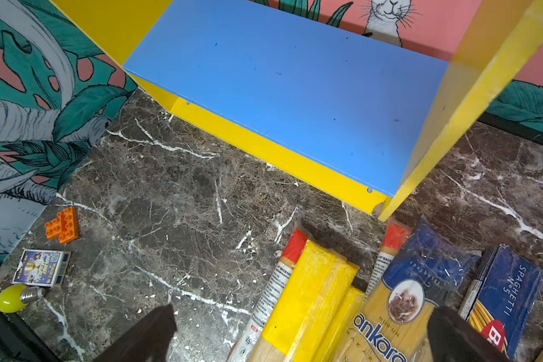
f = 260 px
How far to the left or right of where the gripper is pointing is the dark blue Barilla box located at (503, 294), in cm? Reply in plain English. The horizontal offset in the image from the tool tip to the dark blue Barilla box located at (503, 294) is 28.0 cm right.
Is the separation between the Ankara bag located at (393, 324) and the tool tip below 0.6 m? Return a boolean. True
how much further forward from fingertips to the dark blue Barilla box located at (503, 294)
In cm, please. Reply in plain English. Along the tool axis, the dark blue Barilla box located at (503, 294) sits beyond the tool tip by 17.8 cm.
